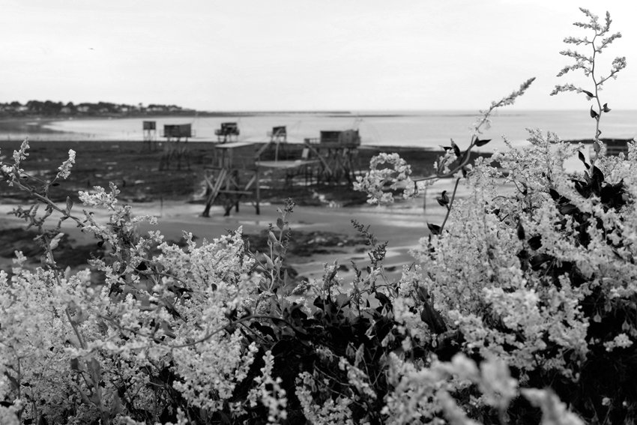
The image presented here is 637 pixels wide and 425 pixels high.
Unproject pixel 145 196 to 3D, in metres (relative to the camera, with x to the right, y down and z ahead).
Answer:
(-8.34, -0.76, 30.86)

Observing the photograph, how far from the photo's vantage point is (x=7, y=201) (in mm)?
28719

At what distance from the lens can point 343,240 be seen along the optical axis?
19.7m

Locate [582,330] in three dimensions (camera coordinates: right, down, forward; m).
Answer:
(0.68, 0.30, 1.65)

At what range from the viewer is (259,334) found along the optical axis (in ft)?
7.45

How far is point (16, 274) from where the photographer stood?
8.38 feet

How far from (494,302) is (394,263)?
14.1 metres

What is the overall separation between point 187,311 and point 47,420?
707 millimetres

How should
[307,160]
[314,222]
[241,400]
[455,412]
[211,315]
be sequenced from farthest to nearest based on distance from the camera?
1. [307,160]
2. [314,222]
3. [241,400]
4. [211,315]
5. [455,412]

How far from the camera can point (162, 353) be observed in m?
1.87

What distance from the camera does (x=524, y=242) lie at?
202cm

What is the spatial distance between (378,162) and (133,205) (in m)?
27.8

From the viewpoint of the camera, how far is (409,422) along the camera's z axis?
1657 mm

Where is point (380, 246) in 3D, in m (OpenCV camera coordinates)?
(0.25, 0.14, 2.62)

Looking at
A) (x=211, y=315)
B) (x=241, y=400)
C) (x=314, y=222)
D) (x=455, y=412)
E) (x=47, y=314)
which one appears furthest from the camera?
(x=314, y=222)

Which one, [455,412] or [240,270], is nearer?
[455,412]

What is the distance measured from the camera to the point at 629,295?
1.81 metres

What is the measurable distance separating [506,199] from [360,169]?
42.2 meters

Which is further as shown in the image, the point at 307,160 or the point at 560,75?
the point at 307,160

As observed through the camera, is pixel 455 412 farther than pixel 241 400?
No

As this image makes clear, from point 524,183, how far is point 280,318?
1365mm

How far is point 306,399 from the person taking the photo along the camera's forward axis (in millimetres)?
1837

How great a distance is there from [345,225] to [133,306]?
2044 cm
